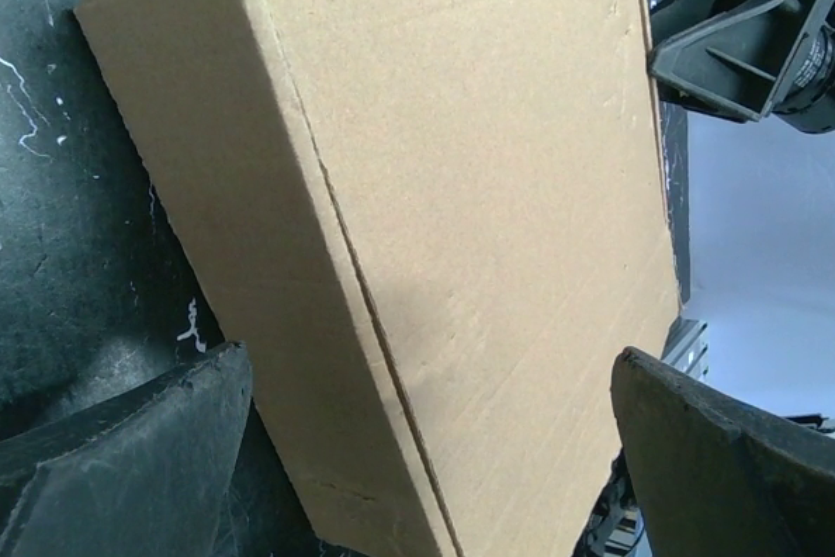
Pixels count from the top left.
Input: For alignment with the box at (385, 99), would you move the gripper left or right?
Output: Left.
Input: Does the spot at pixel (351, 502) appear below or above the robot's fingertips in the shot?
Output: Below.
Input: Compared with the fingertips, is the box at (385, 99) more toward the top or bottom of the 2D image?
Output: Top.
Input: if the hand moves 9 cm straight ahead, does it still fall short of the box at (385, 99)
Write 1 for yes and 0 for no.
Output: 0
